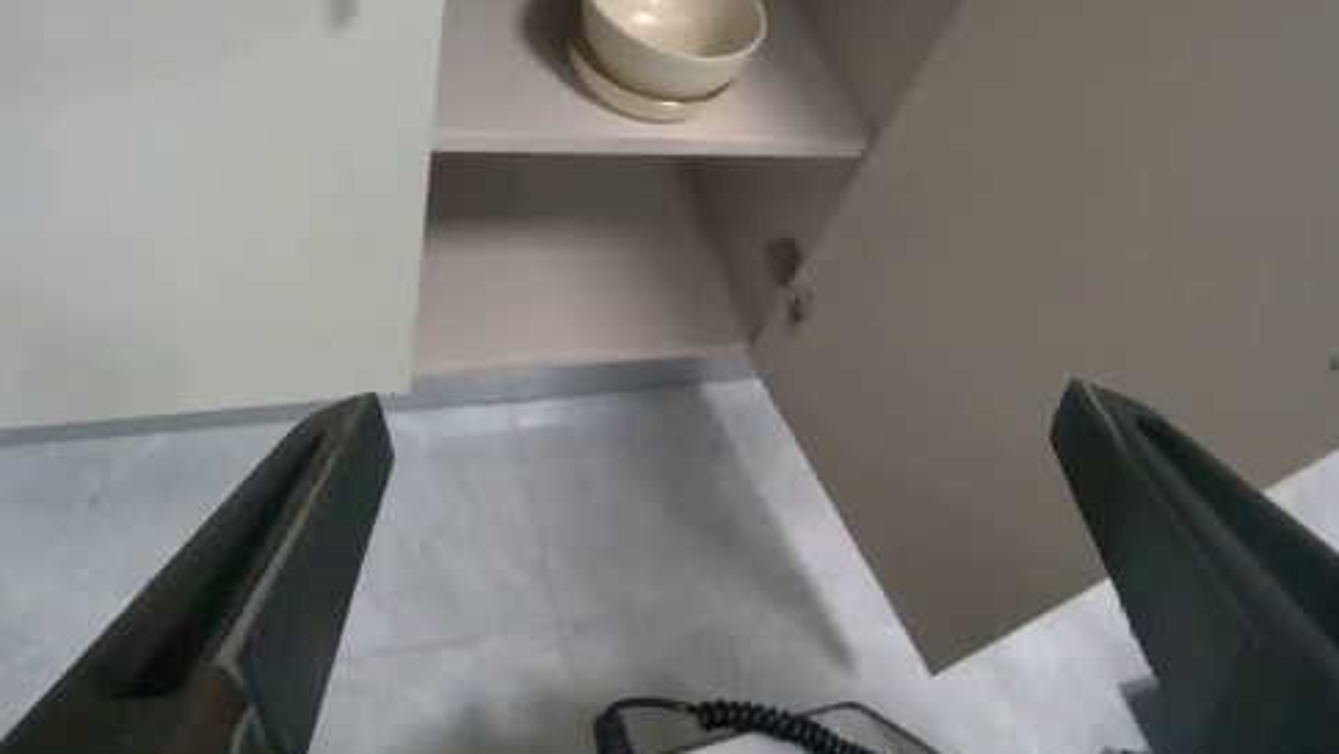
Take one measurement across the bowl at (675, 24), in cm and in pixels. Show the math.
Physical size: about 14.4 cm
Endpoints: (583, 24), (766, 24)
Size in pixels = 766 - 583 = 183 px
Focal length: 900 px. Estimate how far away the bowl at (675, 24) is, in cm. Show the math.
Depth = focal length * physical size / size in pixels = 900 * 14.4 / 183 = 70.8 cm
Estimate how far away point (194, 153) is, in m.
0.571
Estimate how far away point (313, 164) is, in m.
0.606
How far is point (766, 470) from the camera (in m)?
1.077
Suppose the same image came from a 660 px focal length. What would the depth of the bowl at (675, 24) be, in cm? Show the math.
Depth = focal length * physical size / size in pixels = 660 * 14.4 / 183 = 51.9 cm
